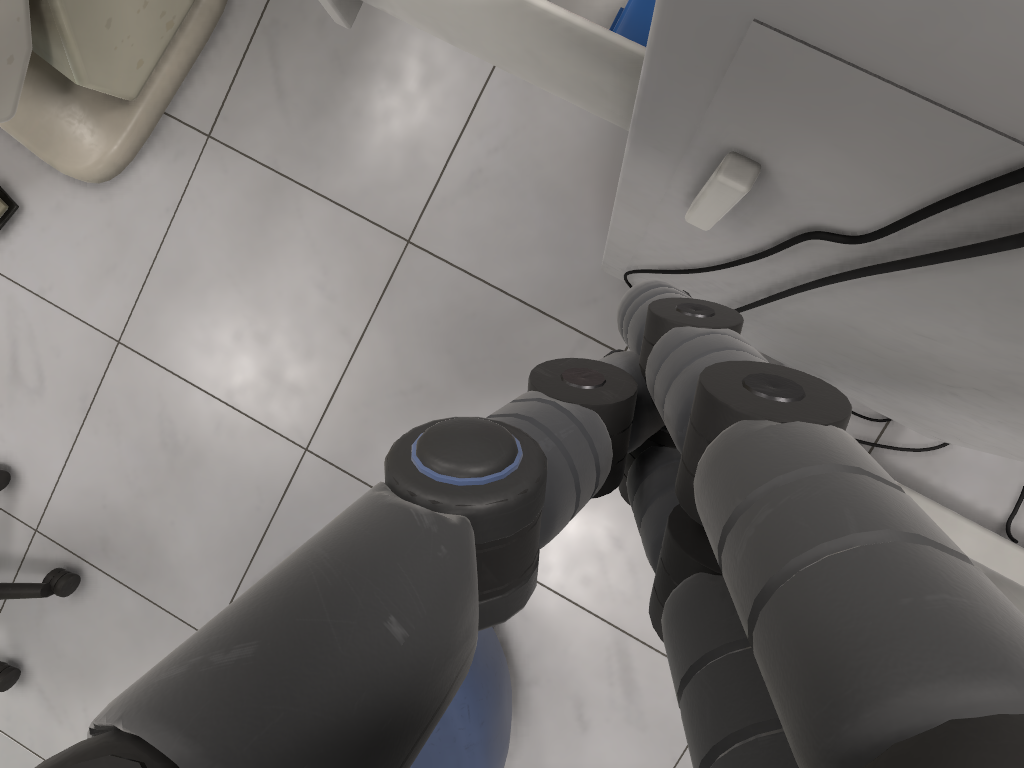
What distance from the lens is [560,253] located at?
3.277ft

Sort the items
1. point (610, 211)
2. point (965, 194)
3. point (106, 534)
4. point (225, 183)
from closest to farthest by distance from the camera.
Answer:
point (965, 194)
point (610, 211)
point (225, 183)
point (106, 534)

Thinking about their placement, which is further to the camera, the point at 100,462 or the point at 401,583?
the point at 100,462

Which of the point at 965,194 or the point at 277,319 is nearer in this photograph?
the point at 965,194

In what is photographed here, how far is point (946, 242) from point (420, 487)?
0.309 metres

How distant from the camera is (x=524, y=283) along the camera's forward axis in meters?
1.010

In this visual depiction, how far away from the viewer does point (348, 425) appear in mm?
1067

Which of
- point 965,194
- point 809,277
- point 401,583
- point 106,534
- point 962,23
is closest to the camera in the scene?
point 401,583

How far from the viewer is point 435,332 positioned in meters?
1.036

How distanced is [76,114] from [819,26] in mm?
1327

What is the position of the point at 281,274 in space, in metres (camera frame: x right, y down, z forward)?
(-0.439, -0.208, 1.067)

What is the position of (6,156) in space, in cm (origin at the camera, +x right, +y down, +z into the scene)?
(-101.6, -45.7, 112.7)

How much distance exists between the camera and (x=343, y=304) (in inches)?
41.54

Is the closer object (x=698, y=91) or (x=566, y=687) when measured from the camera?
(x=698, y=91)

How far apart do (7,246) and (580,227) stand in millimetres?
1154

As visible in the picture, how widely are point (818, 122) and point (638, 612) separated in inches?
37.30

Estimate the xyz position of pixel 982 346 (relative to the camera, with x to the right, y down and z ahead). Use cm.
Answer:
(32.2, -2.6, 38.4)

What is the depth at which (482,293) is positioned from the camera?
1.021 metres

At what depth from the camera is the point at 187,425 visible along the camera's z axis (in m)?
1.110

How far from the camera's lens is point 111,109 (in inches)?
41.24

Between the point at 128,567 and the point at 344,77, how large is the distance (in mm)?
1057

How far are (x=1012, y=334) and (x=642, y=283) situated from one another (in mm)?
327

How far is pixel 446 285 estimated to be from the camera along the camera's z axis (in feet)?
3.373
